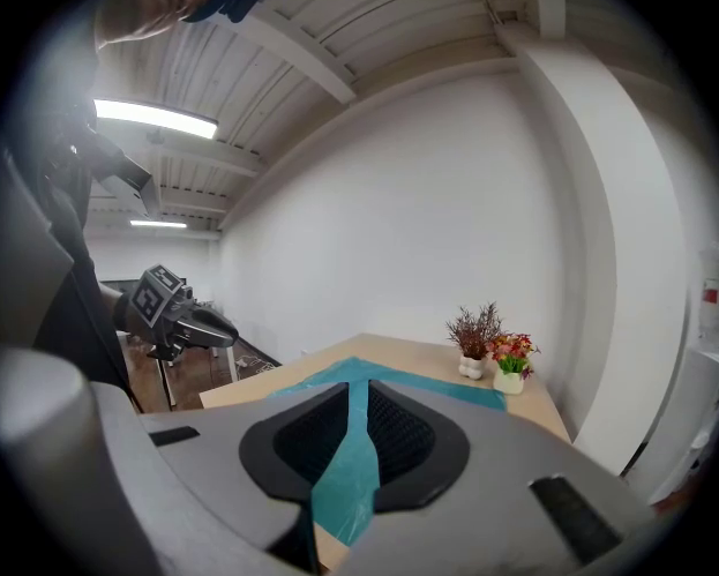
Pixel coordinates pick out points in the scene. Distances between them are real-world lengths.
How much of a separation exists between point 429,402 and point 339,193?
1.54 meters

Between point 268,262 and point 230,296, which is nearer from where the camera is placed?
point 268,262

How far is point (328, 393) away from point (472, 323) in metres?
0.63

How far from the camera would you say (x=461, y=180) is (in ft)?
2.73

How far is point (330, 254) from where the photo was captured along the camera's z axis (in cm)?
142.6

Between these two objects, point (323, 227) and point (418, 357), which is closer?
point (418, 357)

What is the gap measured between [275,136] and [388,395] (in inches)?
107.13

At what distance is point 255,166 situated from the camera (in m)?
1.93

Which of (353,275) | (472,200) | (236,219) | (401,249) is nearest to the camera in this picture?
(472,200)

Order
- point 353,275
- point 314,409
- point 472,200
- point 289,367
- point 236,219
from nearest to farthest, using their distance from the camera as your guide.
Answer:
1. point 314,409
2. point 289,367
3. point 472,200
4. point 353,275
5. point 236,219

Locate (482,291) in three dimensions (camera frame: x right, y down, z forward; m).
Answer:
(0.654, 0.018, 0.809)

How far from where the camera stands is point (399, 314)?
108.7 cm

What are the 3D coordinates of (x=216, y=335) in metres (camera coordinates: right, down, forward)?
(-0.243, 0.080, 0.242)

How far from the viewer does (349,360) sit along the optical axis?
76.2 centimetres

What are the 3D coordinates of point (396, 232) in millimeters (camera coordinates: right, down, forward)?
(240, -361, 1090)

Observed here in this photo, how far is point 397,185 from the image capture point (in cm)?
106.1

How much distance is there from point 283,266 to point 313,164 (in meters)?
1.12

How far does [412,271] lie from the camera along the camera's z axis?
1.04m

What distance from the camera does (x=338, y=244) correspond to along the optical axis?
4.505 feet

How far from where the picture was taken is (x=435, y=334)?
3.133 ft

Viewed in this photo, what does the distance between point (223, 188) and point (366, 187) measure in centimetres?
316.1

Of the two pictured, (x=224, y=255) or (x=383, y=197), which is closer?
(x=383, y=197)

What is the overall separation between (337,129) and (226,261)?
3274 millimetres
